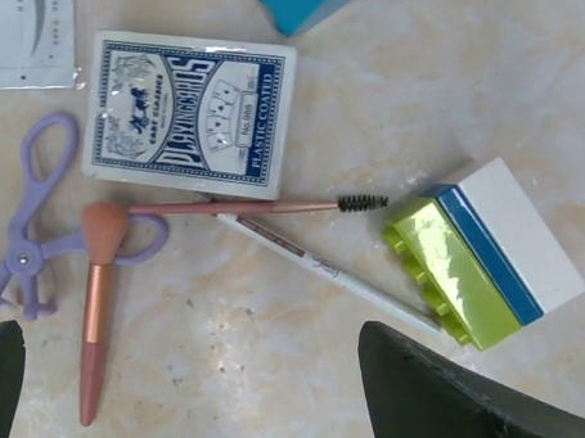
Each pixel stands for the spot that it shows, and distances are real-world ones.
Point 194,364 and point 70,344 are 6.6 cm apart.
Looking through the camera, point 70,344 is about 26.9 cm away.
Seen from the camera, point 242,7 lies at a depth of 25.8 cm.
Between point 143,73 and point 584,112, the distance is 19.1 cm.
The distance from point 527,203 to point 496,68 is 6.6 cm.
